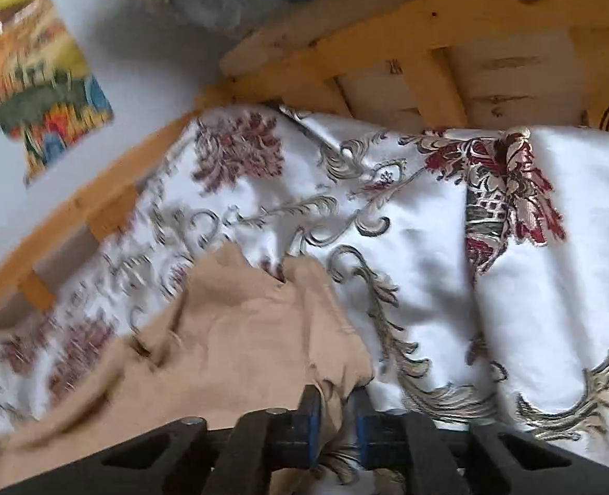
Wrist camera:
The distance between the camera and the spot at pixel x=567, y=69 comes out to 0.260 m.
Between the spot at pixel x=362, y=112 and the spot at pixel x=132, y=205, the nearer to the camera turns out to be the spot at pixel x=362, y=112.
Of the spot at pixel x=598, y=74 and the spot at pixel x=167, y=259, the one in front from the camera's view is the spot at pixel x=598, y=74.
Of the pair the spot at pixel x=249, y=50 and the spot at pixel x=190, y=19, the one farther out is the spot at pixel x=249, y=50.
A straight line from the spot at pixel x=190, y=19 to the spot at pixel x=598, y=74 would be 0.577 m long.
